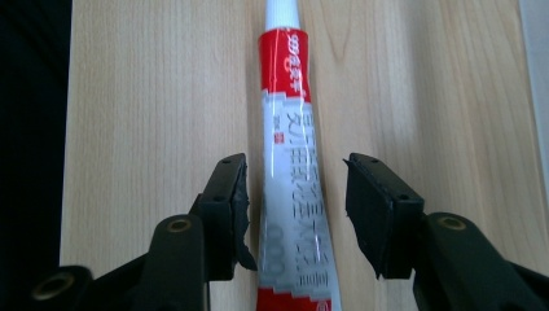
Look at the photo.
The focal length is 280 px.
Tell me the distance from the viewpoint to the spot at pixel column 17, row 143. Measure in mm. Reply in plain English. In camera coordinates, the spot at pixel column 17, row 143 has a depth of 130 mm.
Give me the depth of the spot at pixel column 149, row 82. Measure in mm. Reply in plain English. From where the picture was taken, the spot at pixel column 149, row 82 is about 130 mm away.
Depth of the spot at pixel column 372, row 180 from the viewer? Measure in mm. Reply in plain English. In this image, the depth of the spot at pixel column 372, row 180 is roughly 78 mm.
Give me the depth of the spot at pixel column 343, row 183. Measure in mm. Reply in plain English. The estimated depth of the spot at pixel column 343, row 183 from the camera is 120 mm.
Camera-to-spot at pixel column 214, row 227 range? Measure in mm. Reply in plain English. The scene depth at the spot at pixel column 214, row 227 is 70 mm.
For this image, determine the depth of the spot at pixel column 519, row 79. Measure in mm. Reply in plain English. Seen from the camera, the spot at pixel column 519, row 79 lies at a depth of 124 mm.
